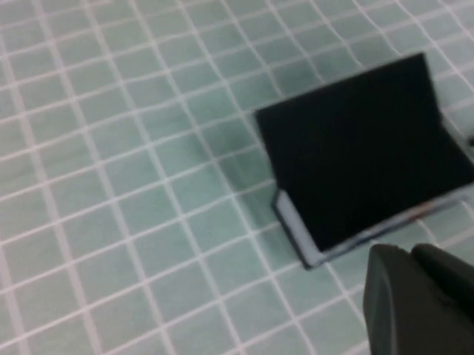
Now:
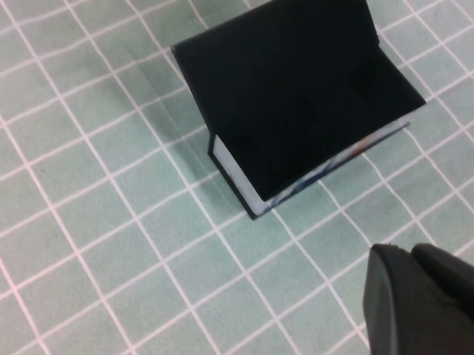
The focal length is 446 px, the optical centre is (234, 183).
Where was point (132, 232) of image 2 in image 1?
[195, 269]
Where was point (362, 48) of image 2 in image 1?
[424, 123]
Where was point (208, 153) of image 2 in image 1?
[271, 205]
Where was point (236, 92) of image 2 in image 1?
[302, 152]
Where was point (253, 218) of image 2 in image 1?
[307, 269]
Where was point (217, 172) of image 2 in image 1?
[277, 223]
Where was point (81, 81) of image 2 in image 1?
[168, 133]
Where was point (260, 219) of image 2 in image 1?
[313, 270]
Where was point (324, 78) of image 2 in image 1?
[385, 147]
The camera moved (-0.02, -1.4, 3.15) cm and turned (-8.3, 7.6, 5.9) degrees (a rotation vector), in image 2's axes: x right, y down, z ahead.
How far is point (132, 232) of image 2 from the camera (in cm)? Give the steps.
Match in image 1: (195, 269)
Lens distortion: small
Corrected for the turn = (195, 269) rotated by (8.3, -7.6, -5.9) degrees = (141, 211)
Parallax in y = 211 - 232 = -21 px
Pixels from centre = 211 - 183 = 28 px
Depth = (focal length × move down - pixels from centre × move ahead) / parallax = (446 × (-1.4) - 28 × 3.15) / (-21) = (-624.4 - 88.2) / (-21) = -712.6 / (-21) = 33.9 cm
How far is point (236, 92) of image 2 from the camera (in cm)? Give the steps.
Match in image 1: (302, 152)
Lens distortion: small
Corrected for the turn = (302, 152) rotated by (8.3, -7.6, -5.9) degrees = (236, 83)
Parallax in y = 83 - 92 = -9 px, too small to triangulate
Depth ≈ 31.9 cm
